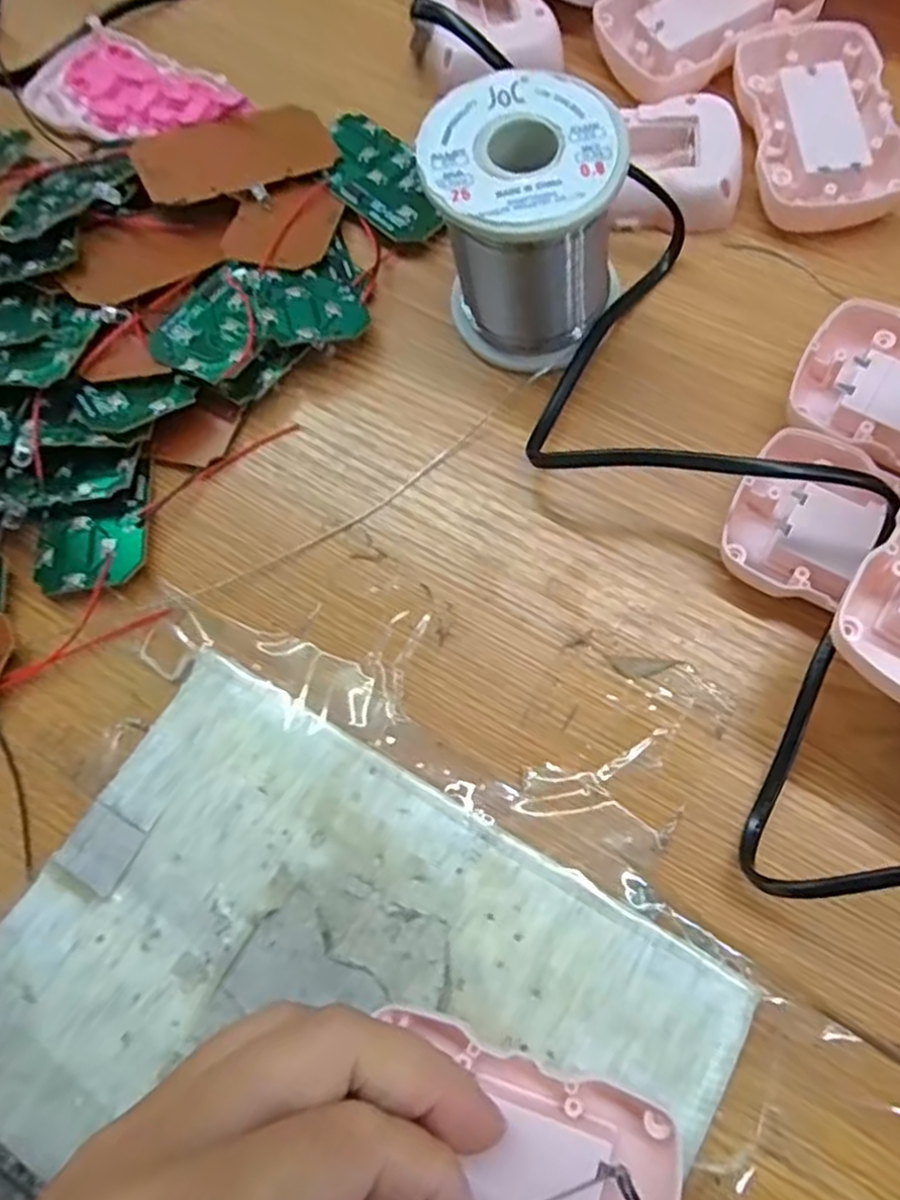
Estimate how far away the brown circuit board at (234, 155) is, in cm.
28.8
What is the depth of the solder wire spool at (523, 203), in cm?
24.7
